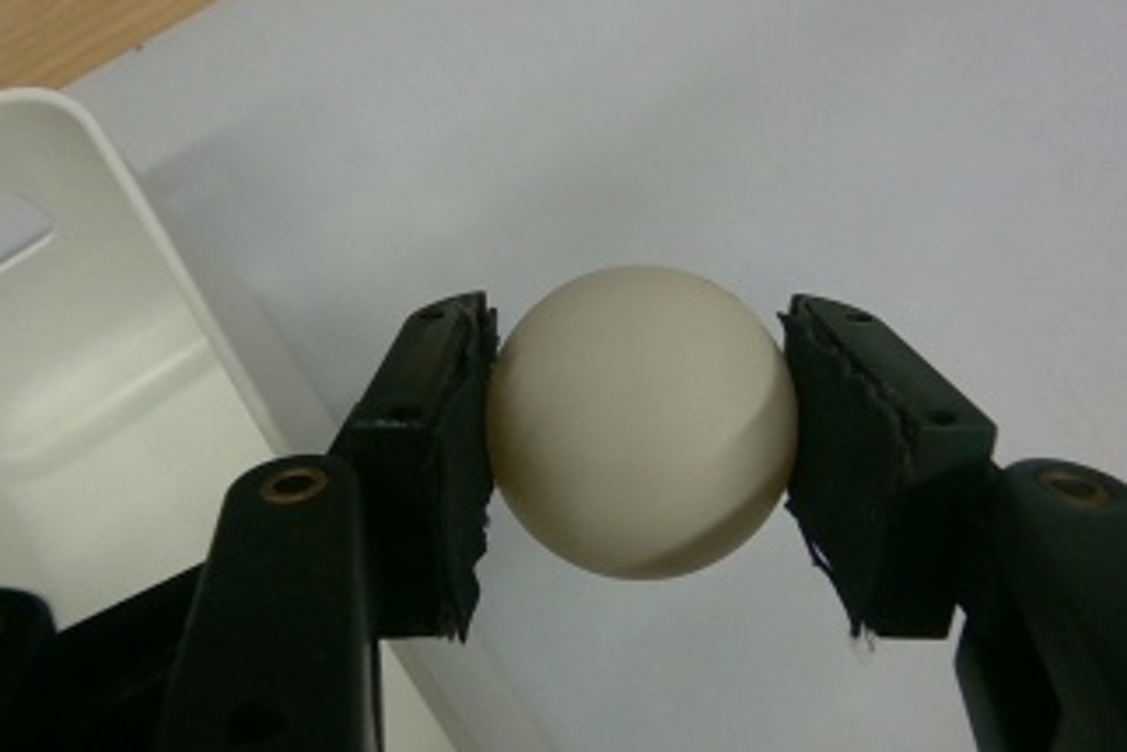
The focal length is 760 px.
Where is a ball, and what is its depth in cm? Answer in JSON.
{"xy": [635, 480], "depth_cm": 8.6}
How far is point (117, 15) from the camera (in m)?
0.307
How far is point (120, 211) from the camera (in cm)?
19.6
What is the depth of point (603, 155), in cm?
25.9
